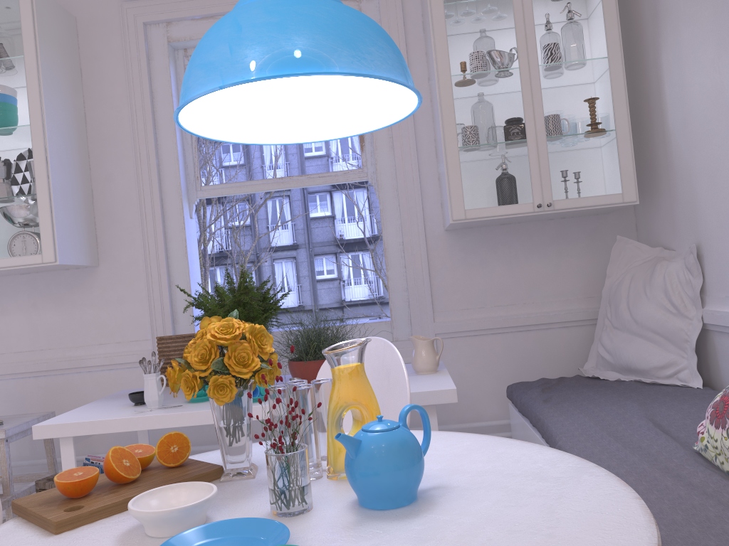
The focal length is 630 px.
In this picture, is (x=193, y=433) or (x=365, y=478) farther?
(x=193, y=433)

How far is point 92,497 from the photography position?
1.21m

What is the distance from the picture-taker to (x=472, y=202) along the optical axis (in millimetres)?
2784

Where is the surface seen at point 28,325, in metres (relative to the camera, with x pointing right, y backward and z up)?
(-1.76, -3.30, -0.28)

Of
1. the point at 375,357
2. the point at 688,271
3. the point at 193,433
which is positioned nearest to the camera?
the point at 375,357

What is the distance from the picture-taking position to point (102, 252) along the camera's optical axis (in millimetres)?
3286

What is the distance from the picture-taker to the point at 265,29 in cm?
122

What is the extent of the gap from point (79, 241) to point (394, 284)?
62.1 inches

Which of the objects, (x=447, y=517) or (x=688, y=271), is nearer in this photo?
(x=447, y=517)

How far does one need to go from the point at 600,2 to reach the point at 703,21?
0.58 m

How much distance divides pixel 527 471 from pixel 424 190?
2.16 m

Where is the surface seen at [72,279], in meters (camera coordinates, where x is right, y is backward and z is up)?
(-1.52, -3.29, -0.04)

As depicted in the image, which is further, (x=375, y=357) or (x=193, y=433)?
(x=193, y=433)

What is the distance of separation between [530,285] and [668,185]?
0.78 meters

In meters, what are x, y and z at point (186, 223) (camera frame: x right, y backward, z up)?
(-0.94, -3.32, 0.26)

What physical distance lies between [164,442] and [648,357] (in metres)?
2.02

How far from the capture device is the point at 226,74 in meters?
1.22

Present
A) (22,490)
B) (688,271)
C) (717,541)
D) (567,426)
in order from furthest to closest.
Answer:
(22,490) > (688,271) > (567,426) > (717,541)

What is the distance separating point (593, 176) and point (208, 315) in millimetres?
1756

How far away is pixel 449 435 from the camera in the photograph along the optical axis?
4.92 feet

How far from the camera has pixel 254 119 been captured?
5.54 ft

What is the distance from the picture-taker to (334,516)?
105 cm

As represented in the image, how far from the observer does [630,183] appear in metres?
2.75
